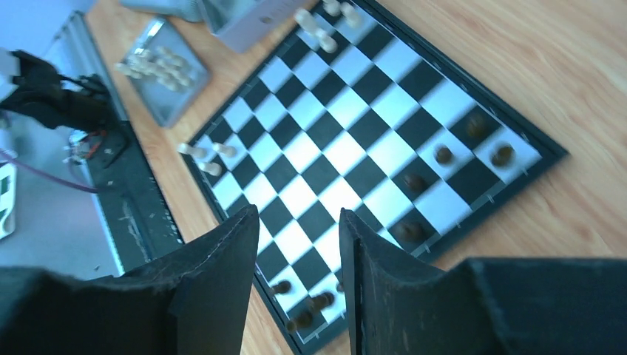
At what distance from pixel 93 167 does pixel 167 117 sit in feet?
0.622

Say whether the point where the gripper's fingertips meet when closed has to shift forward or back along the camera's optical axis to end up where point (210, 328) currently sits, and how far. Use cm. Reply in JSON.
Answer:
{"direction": "back", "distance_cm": 7.1}

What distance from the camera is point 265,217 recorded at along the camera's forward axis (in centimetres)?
37.1

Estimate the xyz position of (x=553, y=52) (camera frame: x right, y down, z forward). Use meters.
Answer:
(0.226, -0.115, 0.292)

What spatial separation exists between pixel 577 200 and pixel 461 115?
0.391ft

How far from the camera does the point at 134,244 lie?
0.484 meters

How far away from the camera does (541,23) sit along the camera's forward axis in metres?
0.301

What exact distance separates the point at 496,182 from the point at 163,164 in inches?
17.63

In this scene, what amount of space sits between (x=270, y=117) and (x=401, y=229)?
20.5 cm

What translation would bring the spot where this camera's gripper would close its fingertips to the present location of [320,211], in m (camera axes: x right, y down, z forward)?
(0.017, 0.020, 0.194)

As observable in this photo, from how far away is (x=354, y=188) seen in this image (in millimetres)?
331

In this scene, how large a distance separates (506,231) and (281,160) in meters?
0.240

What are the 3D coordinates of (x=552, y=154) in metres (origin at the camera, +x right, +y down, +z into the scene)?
(0.202, -0.017, 0.262)

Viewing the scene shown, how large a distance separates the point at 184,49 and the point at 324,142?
0.317 metres

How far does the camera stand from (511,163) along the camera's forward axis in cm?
27.4

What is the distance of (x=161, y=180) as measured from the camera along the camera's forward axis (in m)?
0.487

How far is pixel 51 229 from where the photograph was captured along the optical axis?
58.9cm

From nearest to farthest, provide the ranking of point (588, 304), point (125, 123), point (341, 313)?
point (588, 304) → point (341, 313) → point (125, 123)

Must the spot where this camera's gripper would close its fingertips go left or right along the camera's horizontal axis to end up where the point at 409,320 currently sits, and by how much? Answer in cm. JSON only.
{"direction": "right", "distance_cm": 2.2}

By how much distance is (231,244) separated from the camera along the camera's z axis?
9.9cm

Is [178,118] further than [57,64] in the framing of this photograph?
No

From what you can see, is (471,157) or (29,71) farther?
(29,71)

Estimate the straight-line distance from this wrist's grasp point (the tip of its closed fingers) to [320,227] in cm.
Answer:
19.5

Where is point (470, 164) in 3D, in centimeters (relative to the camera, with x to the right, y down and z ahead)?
(14.6, -1.0, 28.8)

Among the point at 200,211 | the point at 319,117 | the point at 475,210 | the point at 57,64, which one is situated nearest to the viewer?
the point at 475,210

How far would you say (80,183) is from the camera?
1.870 ft

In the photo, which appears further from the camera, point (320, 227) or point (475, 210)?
point (320, 227)
